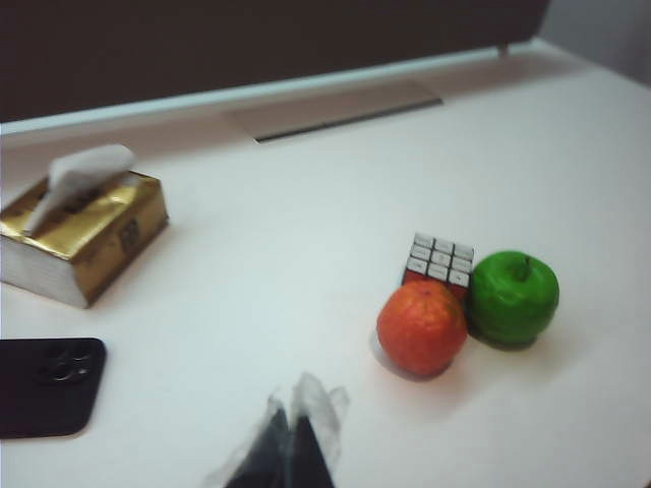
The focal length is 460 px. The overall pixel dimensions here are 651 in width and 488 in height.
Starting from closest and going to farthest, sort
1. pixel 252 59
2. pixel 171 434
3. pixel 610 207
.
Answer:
1. pixel 171 434
2. pixel 610 207
3. pixel 252 59

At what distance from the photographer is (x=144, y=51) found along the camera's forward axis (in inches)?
24.15

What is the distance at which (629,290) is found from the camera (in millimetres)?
514

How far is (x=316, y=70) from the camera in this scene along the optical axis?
782 mm

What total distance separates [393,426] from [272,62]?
22.84 inches

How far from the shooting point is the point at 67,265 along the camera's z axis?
377 millimetres

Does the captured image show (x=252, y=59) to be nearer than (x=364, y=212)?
No

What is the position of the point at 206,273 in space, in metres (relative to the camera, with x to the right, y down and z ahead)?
(-0.126, 0.029, 0.458)

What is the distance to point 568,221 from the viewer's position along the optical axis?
0.60 meters

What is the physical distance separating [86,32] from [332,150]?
33.7cm

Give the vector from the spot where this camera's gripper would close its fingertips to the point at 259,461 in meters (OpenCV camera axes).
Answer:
(-0.004, 0.000, -0.014)

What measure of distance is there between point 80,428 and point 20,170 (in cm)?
35.9

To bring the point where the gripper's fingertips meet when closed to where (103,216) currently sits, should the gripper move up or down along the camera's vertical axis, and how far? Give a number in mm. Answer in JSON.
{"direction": "up", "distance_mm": 64}

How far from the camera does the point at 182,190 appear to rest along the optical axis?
0.55 m

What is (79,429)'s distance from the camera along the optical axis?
329 mm

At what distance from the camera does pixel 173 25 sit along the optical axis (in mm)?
613

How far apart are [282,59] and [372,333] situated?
0.50m

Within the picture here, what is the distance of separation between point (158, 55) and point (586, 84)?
86.4 centimetres

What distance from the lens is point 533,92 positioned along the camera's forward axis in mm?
925

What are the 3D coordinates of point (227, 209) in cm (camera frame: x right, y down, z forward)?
(-12.4, -4.1, 53.6)

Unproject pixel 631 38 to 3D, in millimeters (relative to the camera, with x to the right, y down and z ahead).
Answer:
(793, -554, 1232)

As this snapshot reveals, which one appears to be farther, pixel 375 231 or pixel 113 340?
pixel 375 231

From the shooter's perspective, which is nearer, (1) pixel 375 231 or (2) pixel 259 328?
(2) pixel 259 328

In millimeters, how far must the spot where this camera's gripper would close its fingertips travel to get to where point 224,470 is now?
266

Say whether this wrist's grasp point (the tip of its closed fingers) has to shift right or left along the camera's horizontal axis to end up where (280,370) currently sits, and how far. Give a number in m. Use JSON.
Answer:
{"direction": "left", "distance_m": 0.036}

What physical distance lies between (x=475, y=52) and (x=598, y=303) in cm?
75.4

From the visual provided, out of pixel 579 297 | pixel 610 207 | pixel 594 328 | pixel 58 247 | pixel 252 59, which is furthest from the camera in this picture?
pixel 252 59
